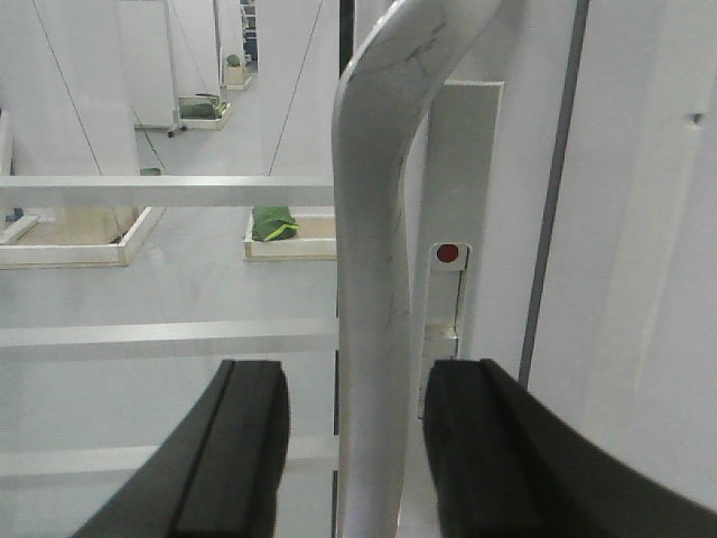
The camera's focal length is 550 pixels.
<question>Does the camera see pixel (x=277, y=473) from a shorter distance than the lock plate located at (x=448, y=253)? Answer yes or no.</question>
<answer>Yes.</answer>
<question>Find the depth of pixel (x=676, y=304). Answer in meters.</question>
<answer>0.265 m.</answer>
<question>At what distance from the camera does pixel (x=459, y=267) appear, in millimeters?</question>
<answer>243 mm.</answer>
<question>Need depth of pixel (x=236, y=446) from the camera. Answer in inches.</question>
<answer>3.4 in.</answer>
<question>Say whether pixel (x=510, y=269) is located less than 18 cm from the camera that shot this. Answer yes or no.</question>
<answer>No.</answer>
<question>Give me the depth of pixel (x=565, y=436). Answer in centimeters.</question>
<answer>8.7 cm.</answer>
